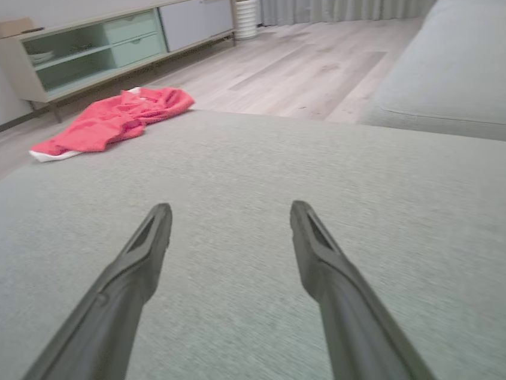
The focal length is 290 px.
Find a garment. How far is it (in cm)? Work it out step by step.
Pixel: (113, 121)
Endpoints: (31, 155), (182, 91)
Span in pixels = √((182 - 31)² + (155 - 91)²) = 164 px
Physical span ≈ 28.0 cm
Depth = focal length · physical span / span in pixels = 290 · 28.0 / 164 = 49.5 cm
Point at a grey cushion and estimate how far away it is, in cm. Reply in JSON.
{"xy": [467, 219], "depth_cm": 21.0}
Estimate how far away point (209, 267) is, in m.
0.22
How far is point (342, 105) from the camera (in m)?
1.37
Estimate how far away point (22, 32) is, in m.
1.68
